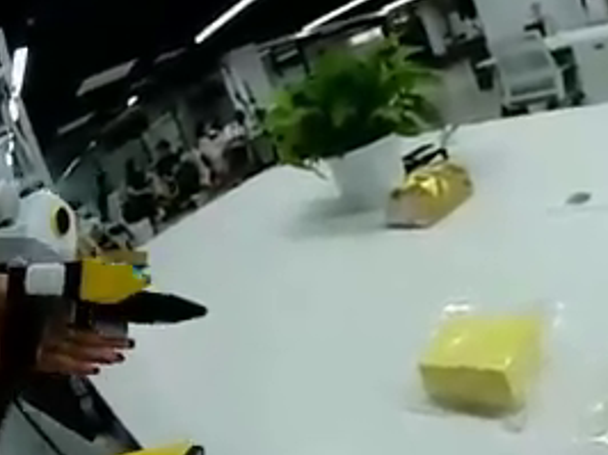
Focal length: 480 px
Q1. Estimate the camera's range to point (245, 44). Measure in centimeters.
A1. 555.3cm.

Q2. Can you tell how far point (579, 213) is from the camera, in centimeters?
A2. 56.2cm.

Q3. Could you estimate how far point (67, 172) is from the camera, in centimeters?
A3. 539.8cm.

Q4. Ranking point (259, 270) and point (568, 410) by distance from the camera, which comes out farther?
A4. Point (259, 270).

Q5. Find the depth of point (108, 264). Measure in centimeters.
A5. 29.6cm.

